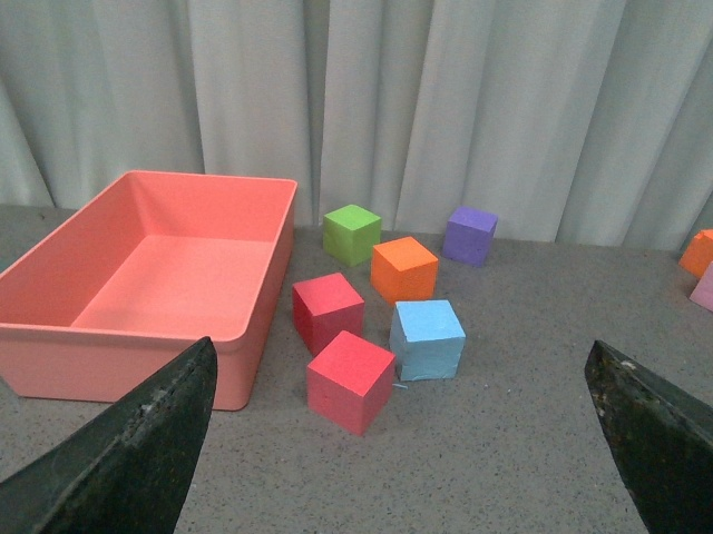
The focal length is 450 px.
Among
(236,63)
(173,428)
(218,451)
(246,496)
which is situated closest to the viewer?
(173,428)

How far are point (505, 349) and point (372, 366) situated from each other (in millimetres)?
196

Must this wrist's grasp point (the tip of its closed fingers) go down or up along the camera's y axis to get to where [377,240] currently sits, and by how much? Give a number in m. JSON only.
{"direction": "up", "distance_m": 0.066}

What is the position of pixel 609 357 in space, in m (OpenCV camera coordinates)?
(0.053, 0.018, 0.092)

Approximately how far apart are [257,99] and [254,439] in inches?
18.32

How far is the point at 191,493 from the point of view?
1.161 ft

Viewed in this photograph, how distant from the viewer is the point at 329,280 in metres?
0.51

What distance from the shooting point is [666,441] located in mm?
77

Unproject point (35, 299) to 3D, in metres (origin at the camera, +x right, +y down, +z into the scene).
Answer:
(-0.326, 0.027, 0.448)

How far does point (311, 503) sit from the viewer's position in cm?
35.2

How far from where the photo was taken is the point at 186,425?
0.08 m

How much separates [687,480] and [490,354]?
0.45m

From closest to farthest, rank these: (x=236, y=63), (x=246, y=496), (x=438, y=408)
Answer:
(x=246, y=496) < (x=438, y=408) < (x=236, y=63)

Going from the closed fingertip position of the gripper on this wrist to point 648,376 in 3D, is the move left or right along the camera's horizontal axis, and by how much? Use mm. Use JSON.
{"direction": "right", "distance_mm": 46}

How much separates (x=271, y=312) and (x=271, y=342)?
3.4 cm

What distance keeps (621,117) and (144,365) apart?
0.68 m

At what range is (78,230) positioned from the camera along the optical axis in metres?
0.52

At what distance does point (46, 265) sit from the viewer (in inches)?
18.21

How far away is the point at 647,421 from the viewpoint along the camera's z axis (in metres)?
0.08

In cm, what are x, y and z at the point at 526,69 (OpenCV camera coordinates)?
(22.9, -27.4, 59.3)

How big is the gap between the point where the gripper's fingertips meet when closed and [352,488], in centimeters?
30.7

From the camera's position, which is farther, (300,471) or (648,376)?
(300,471)

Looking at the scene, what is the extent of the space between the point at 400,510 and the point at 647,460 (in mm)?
312

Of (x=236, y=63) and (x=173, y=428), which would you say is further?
(x=236, y=63)

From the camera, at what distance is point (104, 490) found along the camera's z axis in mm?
62

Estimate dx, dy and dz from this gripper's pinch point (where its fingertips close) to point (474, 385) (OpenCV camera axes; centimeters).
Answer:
(11.4, 9.9, 36.4)

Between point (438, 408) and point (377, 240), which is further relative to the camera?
point (377, 240)
